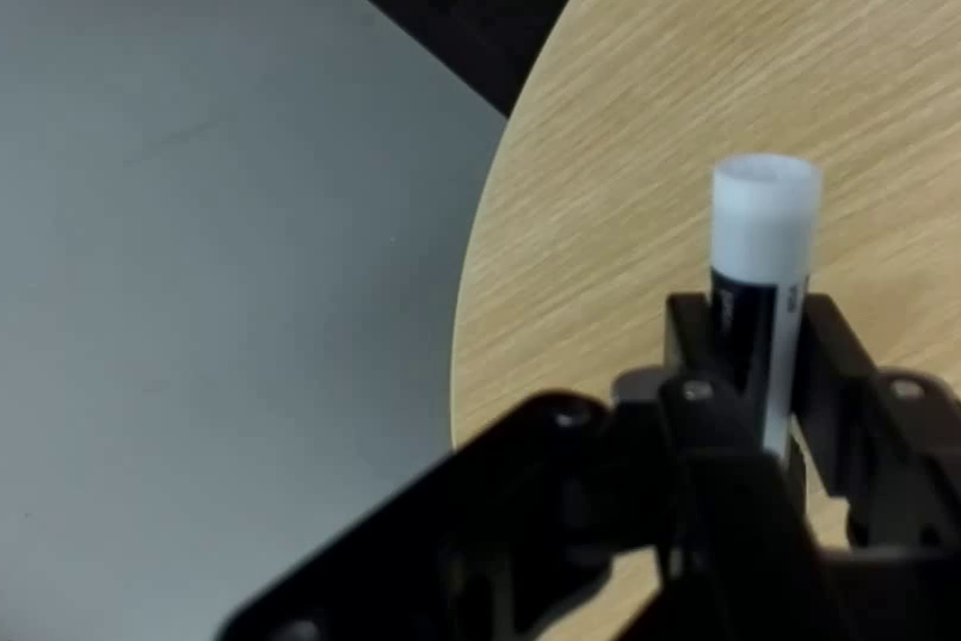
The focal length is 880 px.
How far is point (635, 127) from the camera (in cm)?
30.5
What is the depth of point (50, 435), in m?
0.446
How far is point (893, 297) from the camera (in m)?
0.315
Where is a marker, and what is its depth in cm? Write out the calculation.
Position in the image: (764, 182)
Edge pixels: (711, 297), (802, 309)
Size in the image = sqrt((802 - 711)^2 + (309 - 297)^2) = 92 px
Actual size: about 1.6 cm
Depth = focal length * actual size / size in the image = 880 * 1.6 / 92 = 15.3 cm
